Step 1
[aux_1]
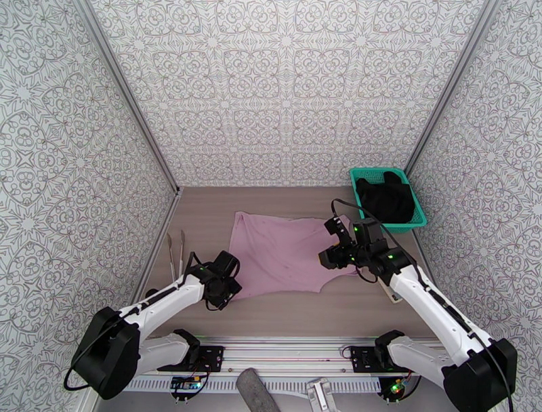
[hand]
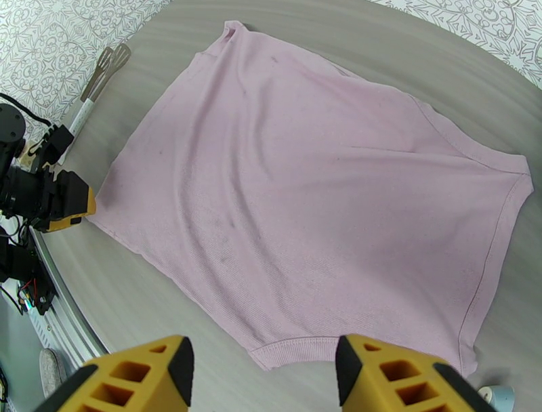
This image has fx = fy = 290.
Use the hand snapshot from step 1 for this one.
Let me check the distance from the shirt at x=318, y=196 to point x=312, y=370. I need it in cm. 18 cm
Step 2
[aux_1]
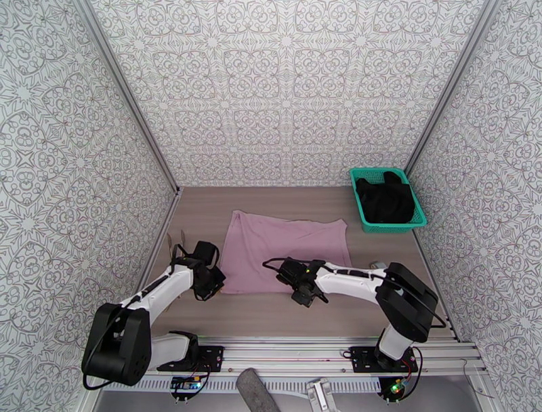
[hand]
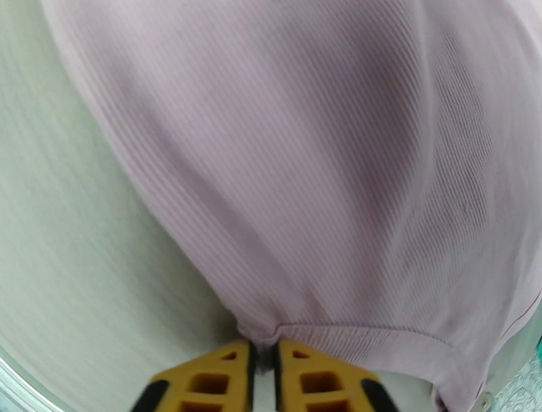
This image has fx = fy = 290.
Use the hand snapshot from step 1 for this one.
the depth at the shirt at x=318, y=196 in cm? 29 cm
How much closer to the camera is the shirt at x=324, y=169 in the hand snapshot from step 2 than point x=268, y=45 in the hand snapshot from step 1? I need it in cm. 31 cm
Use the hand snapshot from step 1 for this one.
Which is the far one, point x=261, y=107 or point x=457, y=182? point x=261, y=107
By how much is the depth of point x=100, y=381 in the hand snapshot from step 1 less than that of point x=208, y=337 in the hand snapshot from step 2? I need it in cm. 4 cm
